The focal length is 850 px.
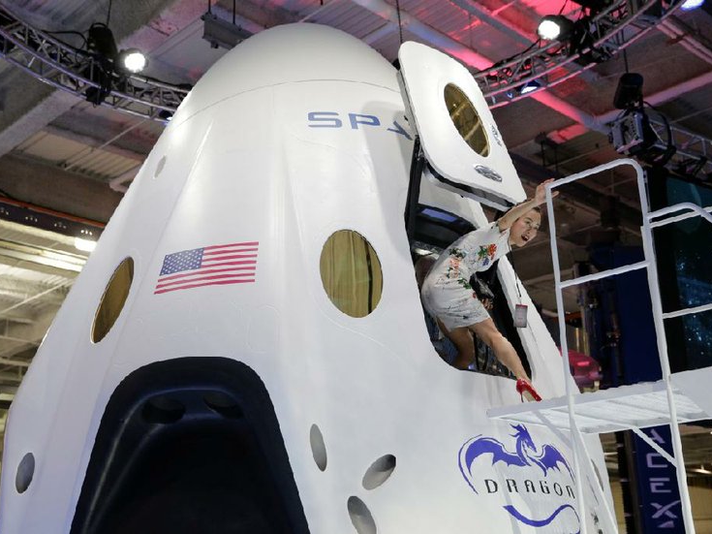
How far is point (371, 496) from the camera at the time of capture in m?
4.05

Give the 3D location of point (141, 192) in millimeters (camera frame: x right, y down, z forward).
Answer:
(-1413, -492, 5571)

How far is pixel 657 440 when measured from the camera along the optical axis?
13368mm

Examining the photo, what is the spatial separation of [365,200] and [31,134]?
8142 millimetres

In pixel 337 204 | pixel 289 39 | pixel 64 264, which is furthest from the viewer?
pixel 64 264

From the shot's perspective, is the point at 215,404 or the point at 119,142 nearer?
the point at 215,404

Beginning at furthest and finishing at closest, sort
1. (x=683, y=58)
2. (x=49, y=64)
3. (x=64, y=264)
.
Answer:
(x=64, y=264)
(x=683, y=58)
(x=49, y=64)

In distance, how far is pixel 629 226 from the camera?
16590 millimetres

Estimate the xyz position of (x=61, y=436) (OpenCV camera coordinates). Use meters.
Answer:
(-1.55, 0.89, 4.43)

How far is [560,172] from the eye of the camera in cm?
1528

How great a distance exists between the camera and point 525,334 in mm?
5557

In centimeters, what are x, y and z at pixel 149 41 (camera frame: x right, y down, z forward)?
(-247, -270, 1009)

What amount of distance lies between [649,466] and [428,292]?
32.8 feet

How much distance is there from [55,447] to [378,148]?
262cm

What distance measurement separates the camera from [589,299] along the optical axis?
592 inches

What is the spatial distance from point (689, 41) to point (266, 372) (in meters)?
9.11

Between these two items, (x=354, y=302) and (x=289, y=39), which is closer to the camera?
(x=354, y=302)

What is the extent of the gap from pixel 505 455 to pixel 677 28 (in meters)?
8.16

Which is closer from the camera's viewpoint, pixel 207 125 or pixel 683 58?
pixel 207 125

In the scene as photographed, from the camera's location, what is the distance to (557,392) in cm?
551

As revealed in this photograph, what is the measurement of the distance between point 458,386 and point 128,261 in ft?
6.88

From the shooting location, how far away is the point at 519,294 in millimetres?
5822

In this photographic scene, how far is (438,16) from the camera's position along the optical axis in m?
10.8
